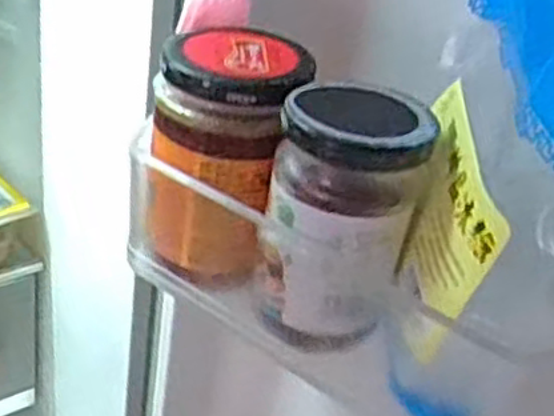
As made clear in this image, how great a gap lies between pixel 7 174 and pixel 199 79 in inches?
16.74

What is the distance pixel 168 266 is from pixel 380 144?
12.5cm

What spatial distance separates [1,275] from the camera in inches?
27.33

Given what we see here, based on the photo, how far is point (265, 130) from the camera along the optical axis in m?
0.325

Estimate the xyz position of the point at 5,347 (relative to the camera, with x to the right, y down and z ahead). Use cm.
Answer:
(-27.6, 14.1, 77.8)

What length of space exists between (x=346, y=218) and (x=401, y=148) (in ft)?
0.107

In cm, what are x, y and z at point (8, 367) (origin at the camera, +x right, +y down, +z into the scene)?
(-27.5, 16.2, 78.1)

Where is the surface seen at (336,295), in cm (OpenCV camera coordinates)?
(2.3, 3.6, 32.6)

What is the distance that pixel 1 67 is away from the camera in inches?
25.59

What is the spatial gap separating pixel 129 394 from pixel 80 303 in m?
0.090

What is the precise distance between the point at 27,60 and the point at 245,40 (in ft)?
1.024

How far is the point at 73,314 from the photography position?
0.695 metres

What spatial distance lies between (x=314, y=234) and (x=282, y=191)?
21 mm

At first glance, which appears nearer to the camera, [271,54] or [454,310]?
[454,310]

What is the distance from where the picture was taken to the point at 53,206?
0.657 meters

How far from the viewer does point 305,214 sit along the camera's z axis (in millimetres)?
314

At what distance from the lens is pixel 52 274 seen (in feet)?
2.283

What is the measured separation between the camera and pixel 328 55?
41.6 centimetres

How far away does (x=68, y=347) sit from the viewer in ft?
2.365
